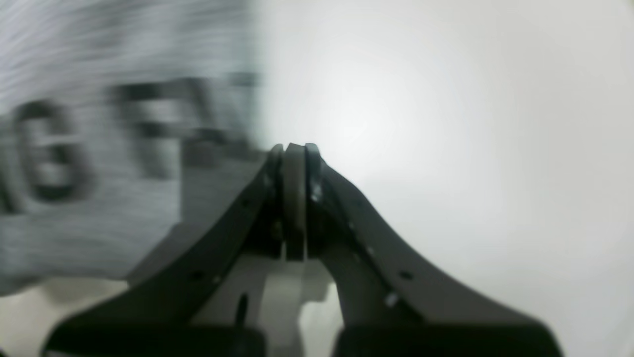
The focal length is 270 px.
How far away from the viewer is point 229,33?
0.130 meters

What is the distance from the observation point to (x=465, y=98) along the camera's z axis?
0.141 m

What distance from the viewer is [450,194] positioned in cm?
14.6

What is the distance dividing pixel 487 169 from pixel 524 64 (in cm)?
5.7

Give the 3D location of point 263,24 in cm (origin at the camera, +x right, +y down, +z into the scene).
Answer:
(-2.6, -7.4, 13.0)

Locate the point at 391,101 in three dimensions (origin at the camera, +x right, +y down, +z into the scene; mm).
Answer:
(38, -40, 139)

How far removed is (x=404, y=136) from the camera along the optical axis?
5.57 inches

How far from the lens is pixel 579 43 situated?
0.139 metres

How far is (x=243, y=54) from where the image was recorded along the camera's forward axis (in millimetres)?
132

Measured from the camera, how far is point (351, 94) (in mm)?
137

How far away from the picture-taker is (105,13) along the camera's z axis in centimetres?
12.6

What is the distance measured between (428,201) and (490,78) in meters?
0.071

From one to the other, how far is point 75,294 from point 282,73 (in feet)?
0.513

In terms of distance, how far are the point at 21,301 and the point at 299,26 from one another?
0.688 ft

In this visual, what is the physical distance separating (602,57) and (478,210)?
0.104 meters

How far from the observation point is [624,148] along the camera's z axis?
0.148 metres

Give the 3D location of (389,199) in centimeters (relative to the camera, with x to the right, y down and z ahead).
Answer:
(3.8, 1.1, 14.5)

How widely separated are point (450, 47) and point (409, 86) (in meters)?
0.028
